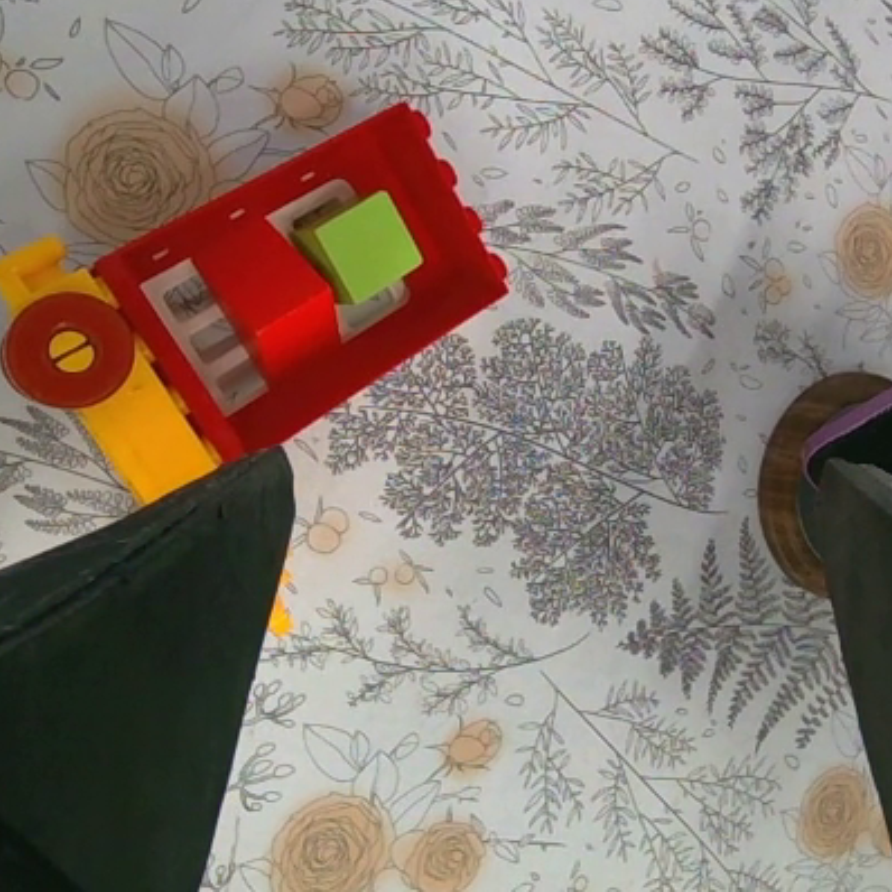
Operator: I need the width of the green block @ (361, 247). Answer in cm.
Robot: 2.8
